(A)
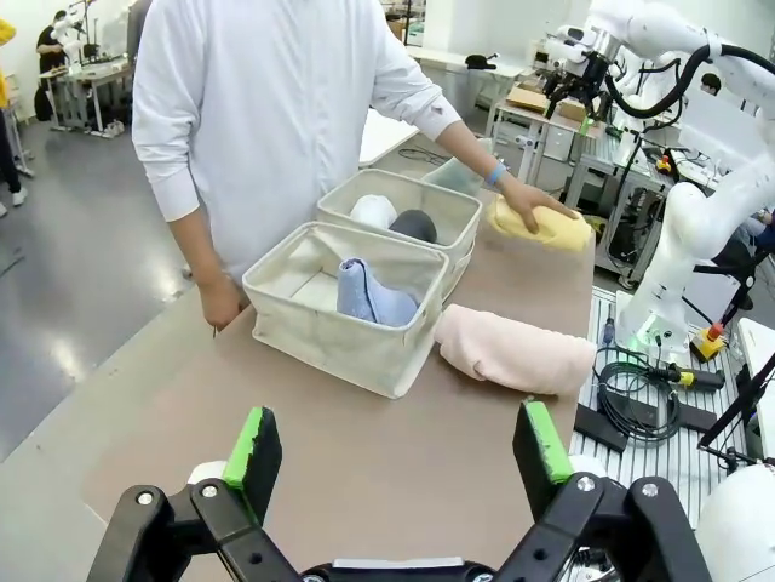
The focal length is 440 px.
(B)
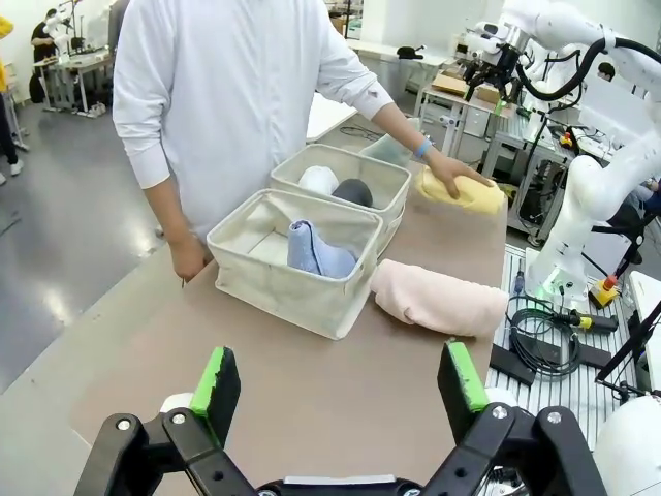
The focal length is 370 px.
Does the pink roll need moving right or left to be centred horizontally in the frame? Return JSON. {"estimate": "left"}
